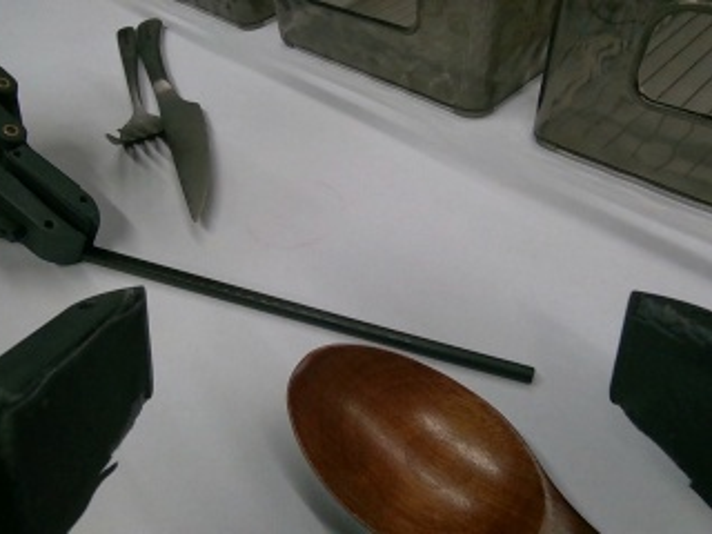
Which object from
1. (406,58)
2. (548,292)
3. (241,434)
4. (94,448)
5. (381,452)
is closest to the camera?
(94,448)

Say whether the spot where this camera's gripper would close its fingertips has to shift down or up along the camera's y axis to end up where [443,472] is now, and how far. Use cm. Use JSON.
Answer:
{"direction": "down", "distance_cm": 3.9}

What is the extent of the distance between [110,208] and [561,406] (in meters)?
0.188

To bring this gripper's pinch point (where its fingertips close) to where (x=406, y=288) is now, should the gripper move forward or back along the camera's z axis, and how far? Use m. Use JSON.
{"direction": "forward", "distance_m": 0.047}

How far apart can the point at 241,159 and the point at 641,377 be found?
182mm

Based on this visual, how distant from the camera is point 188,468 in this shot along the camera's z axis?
12.7 centimetres

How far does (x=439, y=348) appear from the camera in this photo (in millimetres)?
141

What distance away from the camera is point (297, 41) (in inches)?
11.09

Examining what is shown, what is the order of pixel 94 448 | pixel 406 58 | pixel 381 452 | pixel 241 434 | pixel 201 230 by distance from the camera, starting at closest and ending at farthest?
pixel 94 448, pixel 381 452, pixel 241 434, pixel 201 230, pixel 406 58

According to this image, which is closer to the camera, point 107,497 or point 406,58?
point 107,497

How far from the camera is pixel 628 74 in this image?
16.3 centimetres

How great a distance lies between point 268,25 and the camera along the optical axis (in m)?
0.315

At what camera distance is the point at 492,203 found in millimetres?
182

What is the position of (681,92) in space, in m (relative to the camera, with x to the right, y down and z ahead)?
(0.136, -0.073, 0.208)

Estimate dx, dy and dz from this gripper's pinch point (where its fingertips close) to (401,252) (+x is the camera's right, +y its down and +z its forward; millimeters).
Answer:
(13, -12, 58)

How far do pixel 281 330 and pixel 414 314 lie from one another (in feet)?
0.139

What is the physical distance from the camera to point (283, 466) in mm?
125

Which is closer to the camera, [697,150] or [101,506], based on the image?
[101,506]

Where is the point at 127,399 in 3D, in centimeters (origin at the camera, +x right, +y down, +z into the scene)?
(-3.9, 2.3, 8.0)

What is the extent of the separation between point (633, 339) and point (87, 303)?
3.63 inches

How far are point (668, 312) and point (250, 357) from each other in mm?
110

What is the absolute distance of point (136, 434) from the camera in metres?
0.134

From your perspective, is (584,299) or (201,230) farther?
(201,230)

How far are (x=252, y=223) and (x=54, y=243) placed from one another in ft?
0.237

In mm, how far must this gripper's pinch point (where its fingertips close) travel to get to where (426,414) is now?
32

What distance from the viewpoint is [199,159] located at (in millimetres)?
211

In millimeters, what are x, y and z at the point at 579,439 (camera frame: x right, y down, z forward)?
(55, 43, 122)
